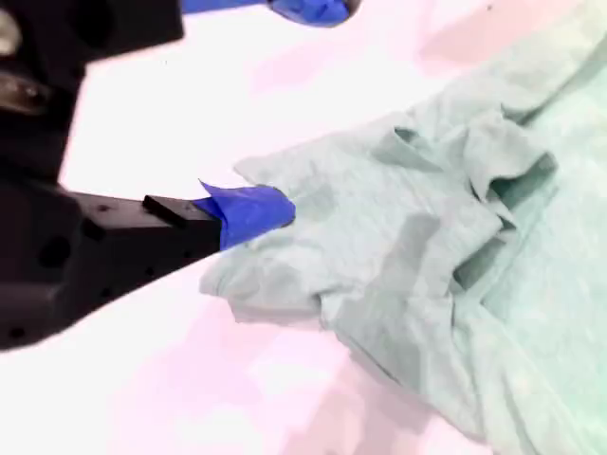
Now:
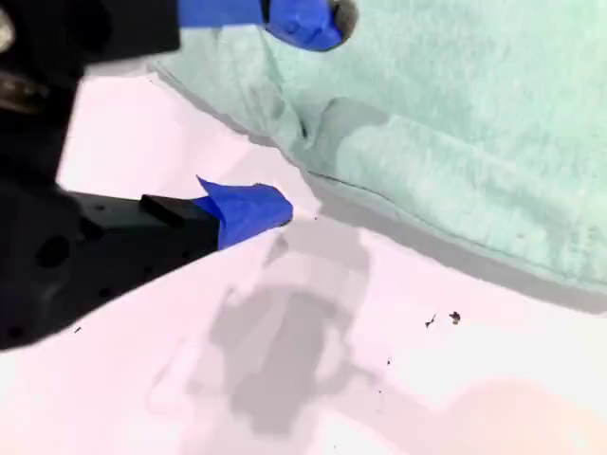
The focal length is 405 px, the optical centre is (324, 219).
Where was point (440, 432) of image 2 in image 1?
out of view
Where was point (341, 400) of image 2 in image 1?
out of view
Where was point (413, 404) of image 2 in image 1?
out of view
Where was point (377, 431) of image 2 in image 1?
out of view
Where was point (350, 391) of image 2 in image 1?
out of view
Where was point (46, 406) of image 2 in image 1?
out of view
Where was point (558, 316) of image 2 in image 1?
out of view
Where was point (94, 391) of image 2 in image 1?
out of view
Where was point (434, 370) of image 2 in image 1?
out of view
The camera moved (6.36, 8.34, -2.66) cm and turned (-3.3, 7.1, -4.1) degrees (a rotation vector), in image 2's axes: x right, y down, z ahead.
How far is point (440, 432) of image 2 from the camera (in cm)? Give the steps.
Match in image 1: out of view, so can't triangulate
Depth ≈ 11.1 cm
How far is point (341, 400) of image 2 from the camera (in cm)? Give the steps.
Match in image 1: out of view, so can't triangulate
Depth ≈ 12.5 cm
